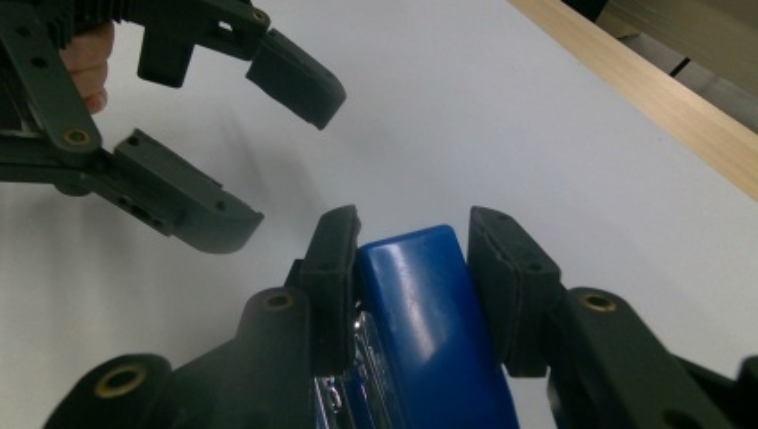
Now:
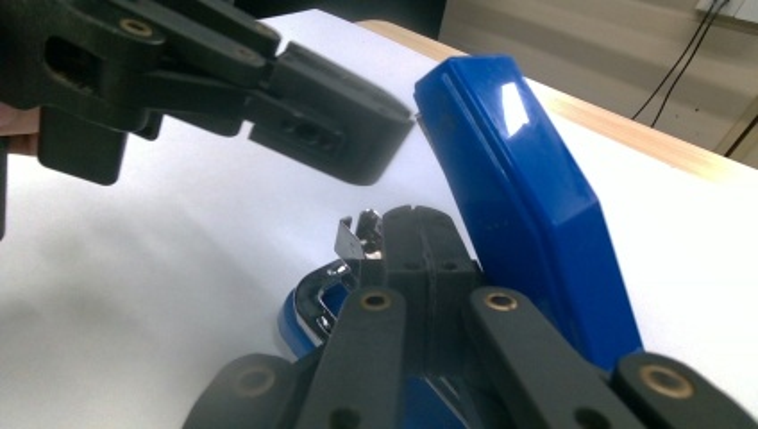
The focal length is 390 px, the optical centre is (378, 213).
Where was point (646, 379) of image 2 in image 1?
on the gripper
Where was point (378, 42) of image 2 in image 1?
[516, 21]
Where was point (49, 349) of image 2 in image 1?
[133, 301]
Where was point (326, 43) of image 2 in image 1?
[457, 16]
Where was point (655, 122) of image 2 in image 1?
out of view
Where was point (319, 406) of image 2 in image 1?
on the gripper
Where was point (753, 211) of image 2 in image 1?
out of view
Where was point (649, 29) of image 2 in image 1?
out of view
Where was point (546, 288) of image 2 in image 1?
on the gripper
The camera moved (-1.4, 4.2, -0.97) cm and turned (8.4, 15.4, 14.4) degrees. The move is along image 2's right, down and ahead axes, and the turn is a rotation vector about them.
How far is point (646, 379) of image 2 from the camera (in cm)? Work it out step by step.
Same point in image 1: it moves with the camera, so can't triangulate
Estimated depth ≈ 5.0 cm
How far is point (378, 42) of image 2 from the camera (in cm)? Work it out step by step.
Same point in image 1: (516, 21)
Lens distortion: small
Without the rotation = (516, 21) rotated by (-8.4, -15.4, -14.4) degrees = (363, 81)
Disparity in y = 81 − 42 = 39 px
Pixels from centre = 81 − 213 = -132 px
Depth = (focal length × move down − pixels from centre × move ahead) / disparity = (390 × 4.2 − (-132) × (-0.97)) / 39 = (1638 − 128.04) / 39 = 1509.96 / 39 = 38.7 cm
